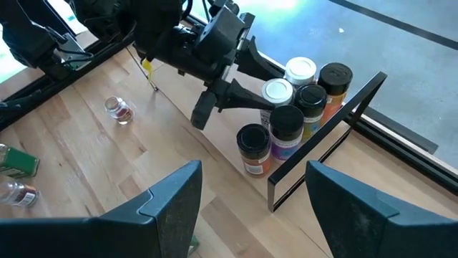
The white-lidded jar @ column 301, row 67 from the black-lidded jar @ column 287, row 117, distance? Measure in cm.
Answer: 9.3cm
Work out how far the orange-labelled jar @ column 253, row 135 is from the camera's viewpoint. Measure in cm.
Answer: 30.8cm
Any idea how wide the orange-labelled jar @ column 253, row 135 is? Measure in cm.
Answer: 4.1cm
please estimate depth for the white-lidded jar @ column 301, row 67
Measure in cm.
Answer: 34.7cm
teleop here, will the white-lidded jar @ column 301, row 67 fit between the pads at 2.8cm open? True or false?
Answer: false
